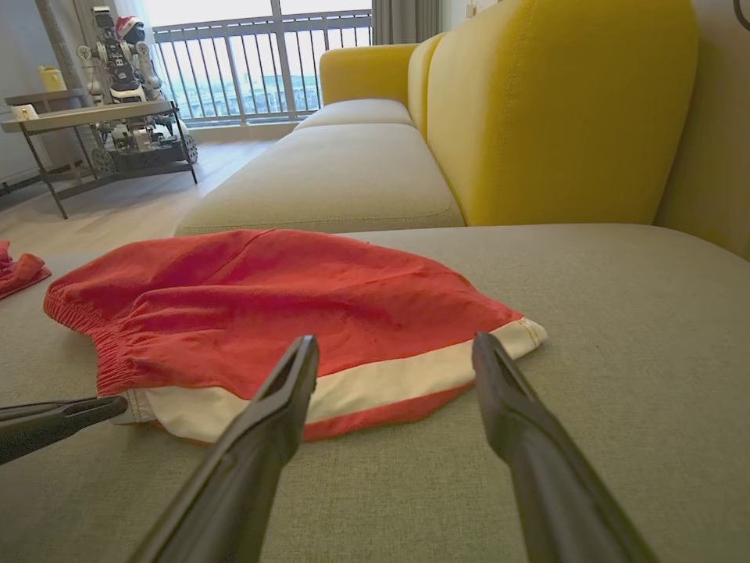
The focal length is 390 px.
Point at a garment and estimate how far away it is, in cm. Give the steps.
Location: (279, 305)
Endpoints: (90, 339), (543, 328)
Apparent span = √((543 − 90)² + (339 − 328)²) = 453 px
True span ≈ 32.9 cm
Distance from the camera = focal length × true span / apparent span = 390 × 32.9 / 453 = 28.3 cm
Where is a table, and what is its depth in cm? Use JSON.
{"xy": [97, 114], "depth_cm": 186.3}
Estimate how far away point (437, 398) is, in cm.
25.1
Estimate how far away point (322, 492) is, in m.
0.216
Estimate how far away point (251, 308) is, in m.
0.293
